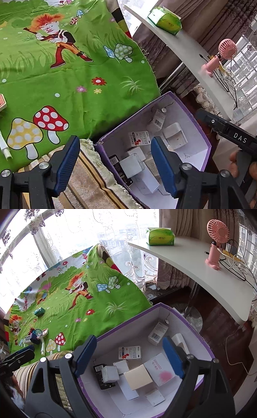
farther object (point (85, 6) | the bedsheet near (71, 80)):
point (85, 6)
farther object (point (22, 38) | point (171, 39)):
point (171, 39)
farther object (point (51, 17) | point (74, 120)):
point (51, 17)
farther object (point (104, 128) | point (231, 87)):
point (231, 87)
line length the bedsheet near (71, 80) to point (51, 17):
28.8 centimeters
